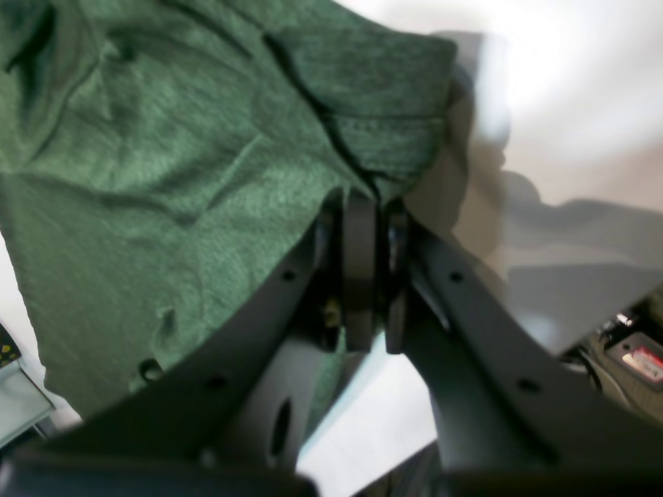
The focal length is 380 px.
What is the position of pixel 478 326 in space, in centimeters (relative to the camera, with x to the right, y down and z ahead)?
(2.7, 1.4, 6.6)

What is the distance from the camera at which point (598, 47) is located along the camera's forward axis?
0.082 metres

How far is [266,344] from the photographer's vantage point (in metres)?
0.066

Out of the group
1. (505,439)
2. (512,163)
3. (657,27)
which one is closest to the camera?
(505,439)

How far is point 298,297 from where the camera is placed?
7.8 centimetres

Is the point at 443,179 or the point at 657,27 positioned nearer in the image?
the point at 657,27

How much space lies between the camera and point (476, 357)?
6.0cm

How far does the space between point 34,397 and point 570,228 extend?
100.0cm

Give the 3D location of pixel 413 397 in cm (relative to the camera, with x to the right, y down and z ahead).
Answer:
(3.7, 6.8, 16.8)

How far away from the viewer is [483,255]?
12.2 cm

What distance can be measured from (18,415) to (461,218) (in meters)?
0.973

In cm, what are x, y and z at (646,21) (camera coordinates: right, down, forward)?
(7.0, -5.0, 7.6)

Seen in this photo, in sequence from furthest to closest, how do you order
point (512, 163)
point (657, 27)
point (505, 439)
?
1. point (512, 163)
2. point (657, 27)
3. point (505, 439)

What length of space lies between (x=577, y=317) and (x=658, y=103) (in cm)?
6.3

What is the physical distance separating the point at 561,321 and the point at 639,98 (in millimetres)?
67

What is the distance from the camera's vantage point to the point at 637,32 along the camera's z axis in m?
0.077

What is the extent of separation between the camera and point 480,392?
0.189 feet

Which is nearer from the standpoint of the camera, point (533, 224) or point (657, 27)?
point (657, 27)

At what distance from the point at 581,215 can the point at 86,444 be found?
115 mm

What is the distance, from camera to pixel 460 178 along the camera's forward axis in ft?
0.381

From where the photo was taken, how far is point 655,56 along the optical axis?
7.6cm

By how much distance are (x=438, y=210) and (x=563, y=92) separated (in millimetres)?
49
